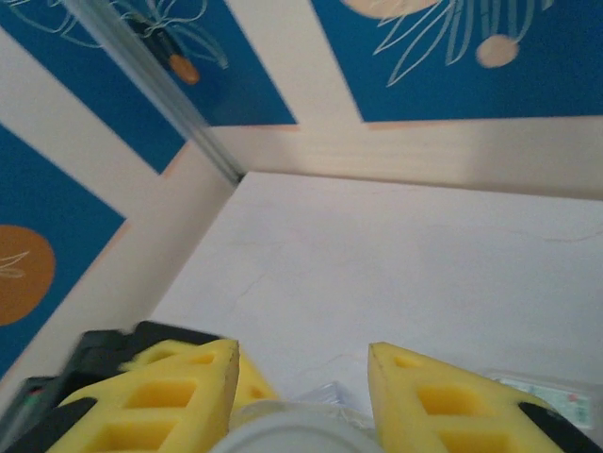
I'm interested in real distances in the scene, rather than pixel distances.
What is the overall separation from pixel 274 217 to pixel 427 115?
1.117 feet

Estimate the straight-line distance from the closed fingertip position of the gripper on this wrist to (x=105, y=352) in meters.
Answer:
0.092

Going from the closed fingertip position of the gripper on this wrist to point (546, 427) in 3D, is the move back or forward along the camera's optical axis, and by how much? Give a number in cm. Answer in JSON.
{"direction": "back", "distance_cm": 3.7}

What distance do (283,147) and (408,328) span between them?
40.8 centimetres

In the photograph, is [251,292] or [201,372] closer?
[201,372]

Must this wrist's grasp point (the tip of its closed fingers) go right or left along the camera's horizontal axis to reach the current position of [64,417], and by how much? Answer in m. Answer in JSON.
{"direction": "left", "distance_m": 0.039}

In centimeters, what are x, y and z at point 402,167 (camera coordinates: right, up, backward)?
(16.4, 9.4, -59.0)

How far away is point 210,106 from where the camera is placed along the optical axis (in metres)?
0.710

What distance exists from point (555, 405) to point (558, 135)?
0.930ft

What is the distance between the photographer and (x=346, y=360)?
1.577 feet

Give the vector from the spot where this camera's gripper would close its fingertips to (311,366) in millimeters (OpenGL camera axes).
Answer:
(14, -155, -405)

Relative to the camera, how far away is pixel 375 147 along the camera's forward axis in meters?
0.580

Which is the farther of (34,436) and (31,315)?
(31,315)

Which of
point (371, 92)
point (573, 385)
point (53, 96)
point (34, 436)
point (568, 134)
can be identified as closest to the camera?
point (34, 436)

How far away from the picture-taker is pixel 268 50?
1.700 feet

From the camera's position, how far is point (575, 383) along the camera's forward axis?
1.183 ft

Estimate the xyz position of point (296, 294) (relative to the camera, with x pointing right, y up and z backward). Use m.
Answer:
(-0.005, -0.107, -0.581)

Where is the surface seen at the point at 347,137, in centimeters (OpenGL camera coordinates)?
(7.6, 14.3, -59.3)

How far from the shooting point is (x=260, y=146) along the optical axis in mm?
747

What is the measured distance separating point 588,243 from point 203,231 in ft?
2.304

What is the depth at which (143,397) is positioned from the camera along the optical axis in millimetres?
71

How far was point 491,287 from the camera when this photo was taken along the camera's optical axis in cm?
45.1

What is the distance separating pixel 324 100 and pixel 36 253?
52.5 cm

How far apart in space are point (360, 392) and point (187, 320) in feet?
1.134

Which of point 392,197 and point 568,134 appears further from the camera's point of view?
point 392,197

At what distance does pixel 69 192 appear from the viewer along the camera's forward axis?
0.627 meters

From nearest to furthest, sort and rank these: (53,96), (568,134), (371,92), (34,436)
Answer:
(34,436)
(568,134)
(371,92)
(53,96)
